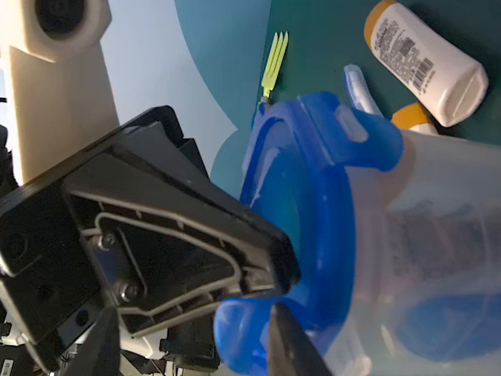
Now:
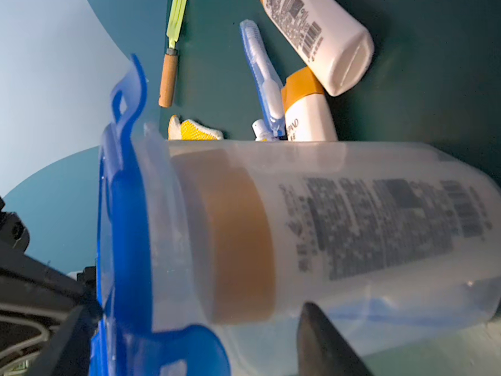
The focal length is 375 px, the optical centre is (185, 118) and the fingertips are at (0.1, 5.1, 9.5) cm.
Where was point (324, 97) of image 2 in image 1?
[435, 127]
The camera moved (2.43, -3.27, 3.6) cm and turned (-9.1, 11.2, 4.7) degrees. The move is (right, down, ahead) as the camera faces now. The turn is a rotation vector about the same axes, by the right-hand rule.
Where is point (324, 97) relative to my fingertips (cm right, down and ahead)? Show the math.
Match in image 1: (435, 127)
Lens distortion: small
Without the rotation = (435, 127) rotated by (9.1, -11.2, -4.7) degrees = (340, 53)
Parallax in y = 53 - 97 = -44 px
Pixels from centre = 53 - 118 = -65 px
Depth = (focal length * move down - pixels from centre * move ahead) / parallax = (375 * (-3.27) - (-65) * 3.6) / (-44) = (-1226.25 - (-234)) / (-44) = -992.25 / (-44) = 22.6 cm
Right of the camera = (x - centre x) * depth / focal length = (324 - 185) * 22.6 / 375 = 8.4 cm
Down from the camera = (y - centre y) * depth / focal length = (97 - 118) * 22.6 / 375 = -1.3 cm
Offset = (right, down, depth) - fingertips = (8.4, -1.3, 22.6) - (0.1, 5.1, 9.5) = (8.3, -6.4, 13.1) cm
Between the fingers? no
